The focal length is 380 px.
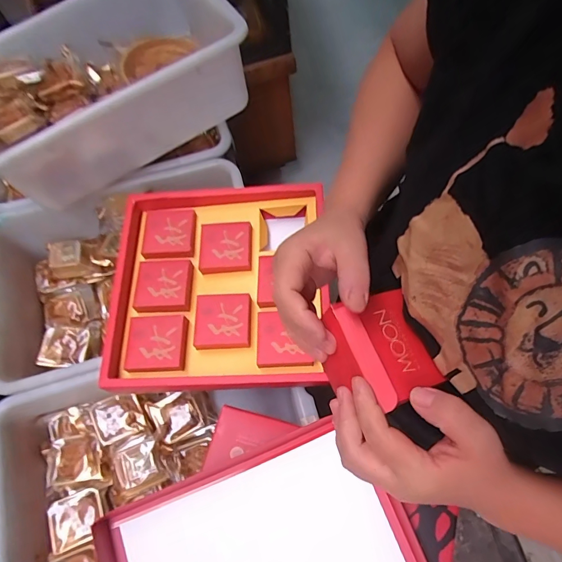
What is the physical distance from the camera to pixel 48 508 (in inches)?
24.71

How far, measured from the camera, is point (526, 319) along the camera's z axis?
0.205m

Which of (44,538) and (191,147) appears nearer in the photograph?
(44,538)

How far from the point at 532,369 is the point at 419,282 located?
91mm

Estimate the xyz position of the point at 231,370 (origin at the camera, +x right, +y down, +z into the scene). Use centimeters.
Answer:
(-7.7, 14.5, 60.4)

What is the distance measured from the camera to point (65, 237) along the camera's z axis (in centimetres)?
92.3

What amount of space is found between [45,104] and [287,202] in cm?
54.1

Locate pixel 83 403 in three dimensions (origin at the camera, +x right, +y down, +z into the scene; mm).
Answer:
(-345, 221, 696)

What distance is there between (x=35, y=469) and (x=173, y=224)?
470 mm

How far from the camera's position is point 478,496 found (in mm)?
239

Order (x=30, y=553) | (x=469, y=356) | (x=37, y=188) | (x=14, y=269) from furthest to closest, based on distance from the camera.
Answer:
1. (x=14, y=269)
2. (x=37, y=188)
3. (x=30, y=553)
4. (x=469, y=356)

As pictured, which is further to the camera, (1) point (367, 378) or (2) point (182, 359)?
(2) point (182, 359)

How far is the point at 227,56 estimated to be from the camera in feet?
2.353

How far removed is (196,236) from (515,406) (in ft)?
1.900

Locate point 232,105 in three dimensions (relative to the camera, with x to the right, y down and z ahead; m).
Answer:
(-0.089, -0.340, 0.818)

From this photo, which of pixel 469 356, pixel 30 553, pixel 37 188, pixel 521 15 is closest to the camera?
pixel 521 15

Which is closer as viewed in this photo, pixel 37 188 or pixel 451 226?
pixel 451 226

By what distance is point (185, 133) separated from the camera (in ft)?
2.673

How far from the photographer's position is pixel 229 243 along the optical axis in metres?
0.675

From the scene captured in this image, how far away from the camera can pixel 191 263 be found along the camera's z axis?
68.2 cm

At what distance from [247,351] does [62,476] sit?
1.270 feet

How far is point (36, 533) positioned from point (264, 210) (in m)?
0.648

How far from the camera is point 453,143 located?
247mm
